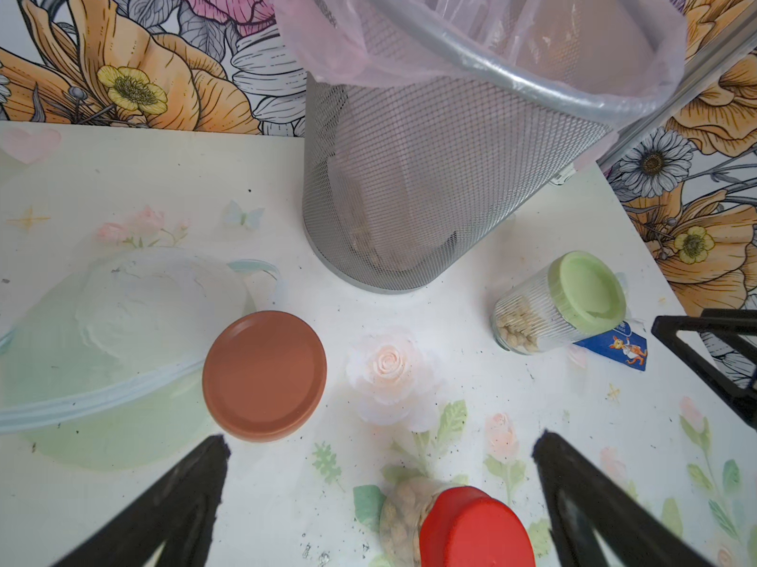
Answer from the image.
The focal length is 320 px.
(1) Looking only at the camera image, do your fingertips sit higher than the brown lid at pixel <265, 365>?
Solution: No
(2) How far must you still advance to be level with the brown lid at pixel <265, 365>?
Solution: 10.6 cm
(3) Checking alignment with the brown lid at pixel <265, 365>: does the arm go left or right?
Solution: Left
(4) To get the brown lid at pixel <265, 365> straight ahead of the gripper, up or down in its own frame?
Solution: Down
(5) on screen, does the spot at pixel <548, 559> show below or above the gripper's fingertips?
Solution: Below
